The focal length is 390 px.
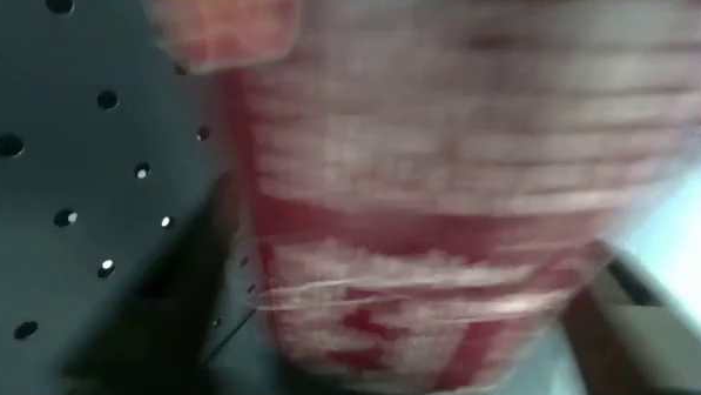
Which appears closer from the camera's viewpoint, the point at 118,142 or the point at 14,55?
the point at 14,55

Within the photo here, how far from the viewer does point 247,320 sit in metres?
0.206

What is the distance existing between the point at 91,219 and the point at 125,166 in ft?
0.060

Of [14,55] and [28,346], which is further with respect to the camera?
[28,346]

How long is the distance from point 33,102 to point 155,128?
3.4 cm

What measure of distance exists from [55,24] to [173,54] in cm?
3.3

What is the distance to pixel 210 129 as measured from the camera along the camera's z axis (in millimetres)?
143

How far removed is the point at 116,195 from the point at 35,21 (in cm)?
5.1

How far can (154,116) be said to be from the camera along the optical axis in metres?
0.121

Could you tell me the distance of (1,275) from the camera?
99 mm

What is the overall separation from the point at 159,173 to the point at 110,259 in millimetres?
32

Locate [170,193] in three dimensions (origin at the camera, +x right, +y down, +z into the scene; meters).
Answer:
(-0.063, -0.001, 0.137)

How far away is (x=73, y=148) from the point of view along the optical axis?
103mm

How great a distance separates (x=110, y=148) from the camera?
0.369 feet

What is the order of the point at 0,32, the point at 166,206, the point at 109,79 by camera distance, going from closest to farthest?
the point at 0,32 < the point at 109,79 < the point at 166,206

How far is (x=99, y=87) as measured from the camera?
10.3 cm

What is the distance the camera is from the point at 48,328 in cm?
11.5

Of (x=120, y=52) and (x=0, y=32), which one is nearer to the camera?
(x=0, y=32)

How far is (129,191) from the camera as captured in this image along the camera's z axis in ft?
0.403

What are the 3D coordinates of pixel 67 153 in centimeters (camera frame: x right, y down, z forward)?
(-7.5, -1.2, 10.2)

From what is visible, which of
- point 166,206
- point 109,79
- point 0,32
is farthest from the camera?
point 166,206

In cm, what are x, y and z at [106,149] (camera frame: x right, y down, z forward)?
(-7.0, -1.4, 11.1)
